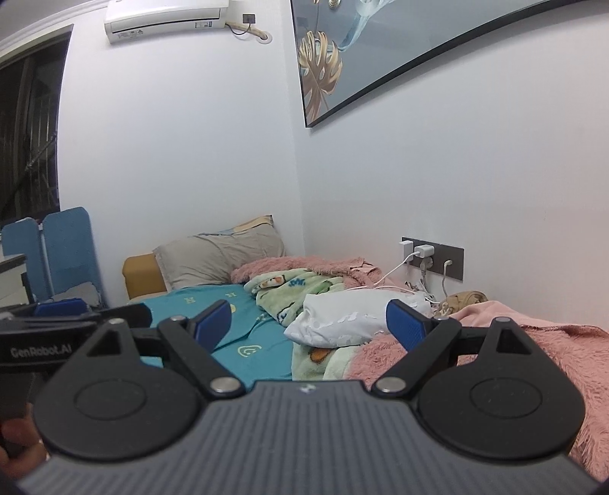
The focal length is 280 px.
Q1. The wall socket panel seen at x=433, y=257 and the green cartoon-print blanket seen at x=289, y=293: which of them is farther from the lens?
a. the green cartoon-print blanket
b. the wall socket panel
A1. a

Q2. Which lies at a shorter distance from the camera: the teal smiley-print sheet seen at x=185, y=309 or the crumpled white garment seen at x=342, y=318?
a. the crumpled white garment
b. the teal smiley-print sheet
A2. a

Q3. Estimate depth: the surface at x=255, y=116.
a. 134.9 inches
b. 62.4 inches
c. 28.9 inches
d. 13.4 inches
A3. b

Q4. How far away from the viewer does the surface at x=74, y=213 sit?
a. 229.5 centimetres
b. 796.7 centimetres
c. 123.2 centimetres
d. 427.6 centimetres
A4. c

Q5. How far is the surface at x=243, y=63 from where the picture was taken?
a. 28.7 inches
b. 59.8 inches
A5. b

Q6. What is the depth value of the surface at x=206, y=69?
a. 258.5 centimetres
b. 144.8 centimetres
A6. b

